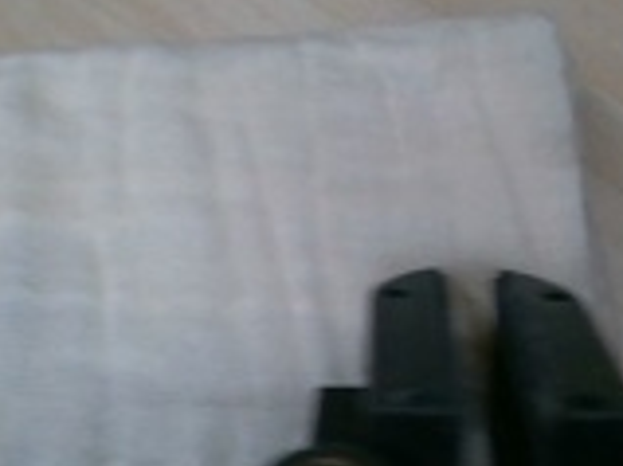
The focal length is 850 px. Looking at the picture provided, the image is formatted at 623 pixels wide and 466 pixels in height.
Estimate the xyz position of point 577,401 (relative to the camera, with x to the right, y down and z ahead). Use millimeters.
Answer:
(23, 15, 72)

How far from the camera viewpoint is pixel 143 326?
9.9 centimetres

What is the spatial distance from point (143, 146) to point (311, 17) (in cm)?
4.7

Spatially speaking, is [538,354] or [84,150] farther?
[84,150]

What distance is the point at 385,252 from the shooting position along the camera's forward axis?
10.3 centimetres

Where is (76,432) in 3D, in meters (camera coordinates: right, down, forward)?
(-0.026, 0.022, 0.096)

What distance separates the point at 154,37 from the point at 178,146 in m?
0.04

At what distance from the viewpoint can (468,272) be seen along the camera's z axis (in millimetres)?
101

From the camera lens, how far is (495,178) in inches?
4.23

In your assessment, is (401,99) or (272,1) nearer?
(401,99)

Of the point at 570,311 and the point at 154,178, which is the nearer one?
the point at 570,311

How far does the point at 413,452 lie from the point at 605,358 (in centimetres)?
2.1

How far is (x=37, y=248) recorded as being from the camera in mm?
105

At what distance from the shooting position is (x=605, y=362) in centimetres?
7.7

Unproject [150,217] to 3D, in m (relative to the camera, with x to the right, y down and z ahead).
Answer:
(-0.019, -0.002, 0.107)

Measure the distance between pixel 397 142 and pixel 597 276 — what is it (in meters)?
0.03

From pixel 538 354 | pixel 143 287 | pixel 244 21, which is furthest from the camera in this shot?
pixel 244 21

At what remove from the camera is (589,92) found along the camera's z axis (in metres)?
0.14

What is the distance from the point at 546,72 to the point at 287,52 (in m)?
0.04

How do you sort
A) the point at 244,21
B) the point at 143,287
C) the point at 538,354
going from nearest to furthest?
1. the point at 538,354
2. the point at 143,287
3. the point at 244,21

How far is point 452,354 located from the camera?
8.1 cm

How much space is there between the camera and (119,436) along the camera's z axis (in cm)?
9.5
